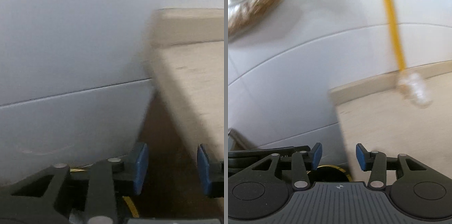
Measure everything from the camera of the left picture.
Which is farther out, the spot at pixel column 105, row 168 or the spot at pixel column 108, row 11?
spot at pixel column 108, row 11
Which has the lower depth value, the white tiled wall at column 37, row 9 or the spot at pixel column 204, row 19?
white tiled wall at column 37, row 9
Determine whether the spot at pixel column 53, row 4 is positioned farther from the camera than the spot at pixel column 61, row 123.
no
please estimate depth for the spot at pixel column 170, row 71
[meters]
0.248
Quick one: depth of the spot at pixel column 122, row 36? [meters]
0.263
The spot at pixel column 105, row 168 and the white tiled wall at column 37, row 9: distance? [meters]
0.170
